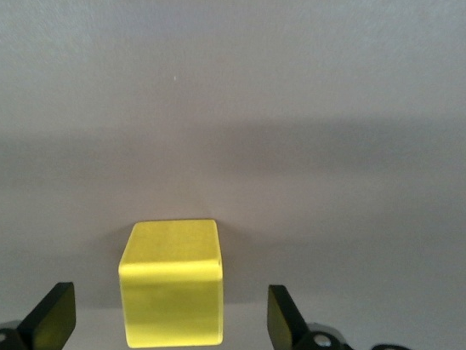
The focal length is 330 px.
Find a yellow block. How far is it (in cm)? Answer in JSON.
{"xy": [170, 269], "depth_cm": 15.7}
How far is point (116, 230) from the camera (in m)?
0.205
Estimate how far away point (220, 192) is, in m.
0.198
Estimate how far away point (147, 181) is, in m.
0.196
